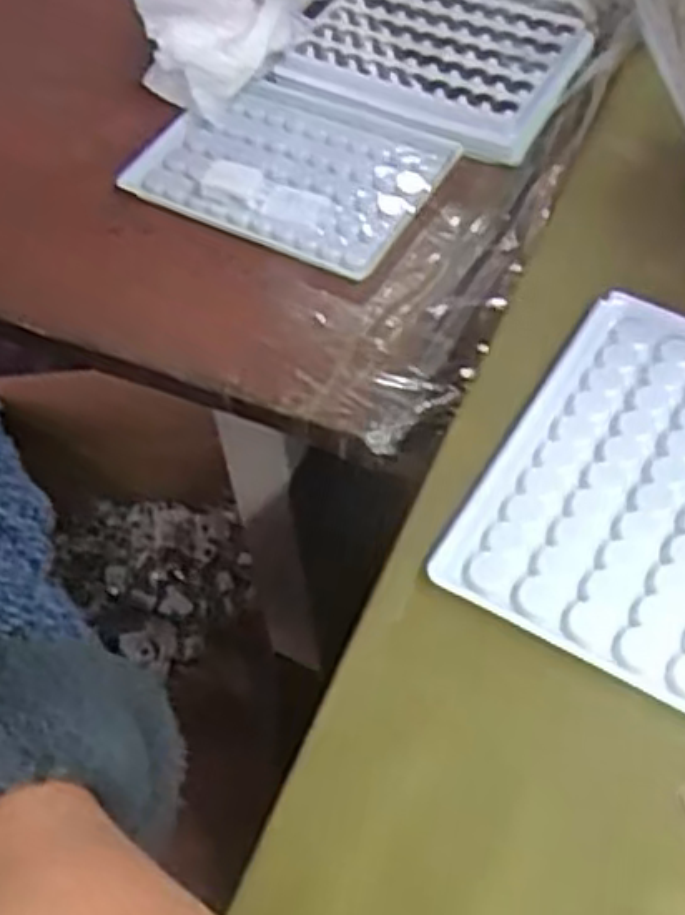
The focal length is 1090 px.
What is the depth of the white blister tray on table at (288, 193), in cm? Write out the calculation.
Endpoints: (117, 184), (459, 149)
Actual size ≈ 15.5 cm
Apparent size = sqrt((459 - 117)^2 + (184 - 149)^2) = 344 px
Distance = focal length * actual size / apparent size = 1090 * 15.5 / 344 = 49.1 cm
